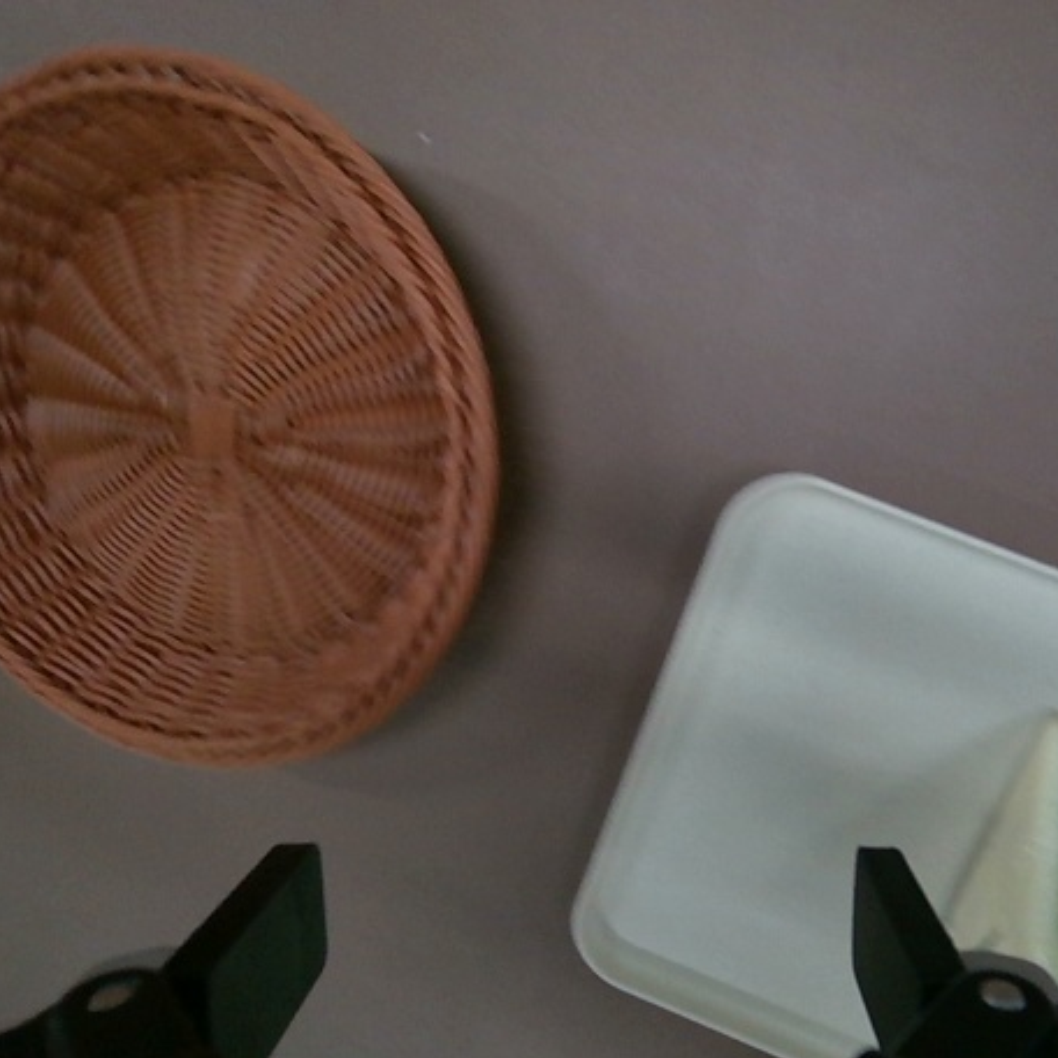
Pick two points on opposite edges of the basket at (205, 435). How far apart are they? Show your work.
Real size ≈ 28.6 cm
Edge pixels: (205, 59), (205, 762)
Size in the image = 762 - 59 = 703 px
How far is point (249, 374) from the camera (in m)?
0.401
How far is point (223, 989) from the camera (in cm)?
11.4
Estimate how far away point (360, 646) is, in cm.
40.7
